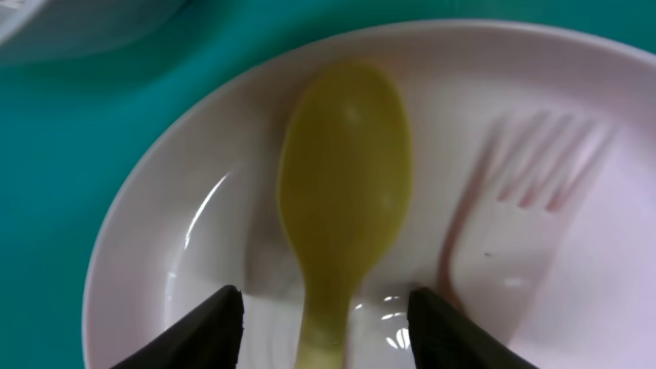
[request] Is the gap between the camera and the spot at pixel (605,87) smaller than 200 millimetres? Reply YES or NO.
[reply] YES
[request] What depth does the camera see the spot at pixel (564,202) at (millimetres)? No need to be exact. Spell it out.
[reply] eighty-four millimetres
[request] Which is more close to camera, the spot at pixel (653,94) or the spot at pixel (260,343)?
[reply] the spot at pixel (653,94)
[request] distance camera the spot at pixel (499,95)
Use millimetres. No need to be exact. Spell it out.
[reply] seventy-eight millimetres
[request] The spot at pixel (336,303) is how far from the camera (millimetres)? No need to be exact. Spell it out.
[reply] ninety-seven millimetres
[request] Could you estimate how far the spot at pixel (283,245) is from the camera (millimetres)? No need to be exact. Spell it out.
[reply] ninety-seven millimetres
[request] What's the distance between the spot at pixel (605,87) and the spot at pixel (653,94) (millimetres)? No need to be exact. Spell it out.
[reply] eleven millimetres
